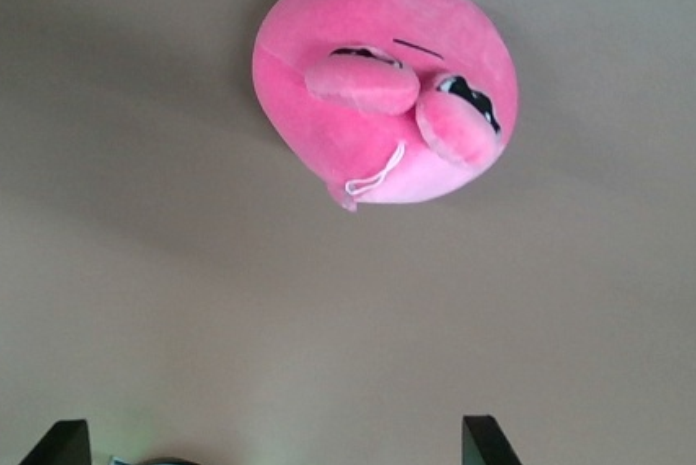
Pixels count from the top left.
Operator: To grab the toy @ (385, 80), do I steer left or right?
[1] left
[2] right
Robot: 2
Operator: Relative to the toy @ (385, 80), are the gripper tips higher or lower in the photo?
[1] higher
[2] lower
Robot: 2
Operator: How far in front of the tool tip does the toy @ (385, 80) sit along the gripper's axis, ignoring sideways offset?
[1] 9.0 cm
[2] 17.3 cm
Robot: 2
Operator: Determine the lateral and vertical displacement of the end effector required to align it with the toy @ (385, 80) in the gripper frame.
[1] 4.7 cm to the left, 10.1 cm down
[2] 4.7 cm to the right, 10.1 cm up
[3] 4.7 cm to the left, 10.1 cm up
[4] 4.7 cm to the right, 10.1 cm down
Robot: 2
